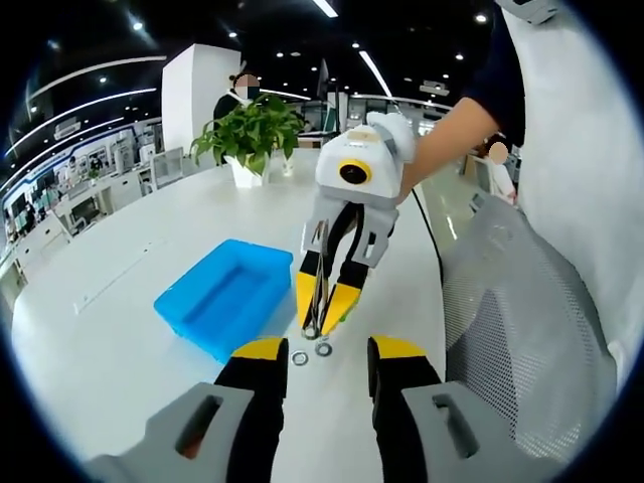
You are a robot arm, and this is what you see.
- Guess how far the potted plant at pixel (253, 132) is from the lens. No need to be exact. Don't use digits.
- Five hundred thirty-two millimetres
- How far is the tweezers at pixel (318, 294) away from the container at pixel (226, 292)? No need to be exact. Don't use digits.
- One hundred seventy-five millimetres
- Is it more than 100 millimetres from the camera to the container at pixel (226, 292)?
- Yes
- camera to the tweezers at pixel (318, 294) distance pls
No need to be exact. Don't use digits.
- One hundred seventy-eight millimetres
- How far are the potted plant at pixel (253, 132) and point (239, 255) from each other? No need to be exact. Don't use digits.
- Four hundred ten millimetres
- closest to cam between point (414, 284) and point (462, 325)?
- Point (462, 325)
- How far does point (212, 104) lie from the point of view of this shot? No need to be exact. Don't use digits.
- Two thousand three hundred seventy-five millimetres
- what is distance of point (239, 255) to the camera
No need to be exact. Don't use digits.
- Three hundred sixteen millimetres
